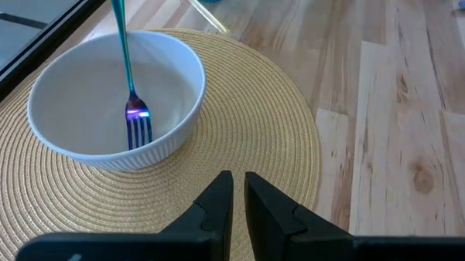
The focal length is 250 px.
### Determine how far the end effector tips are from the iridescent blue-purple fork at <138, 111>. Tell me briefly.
Around 18 centimetres to the iridescent blue-purple fork at <138, 111>.

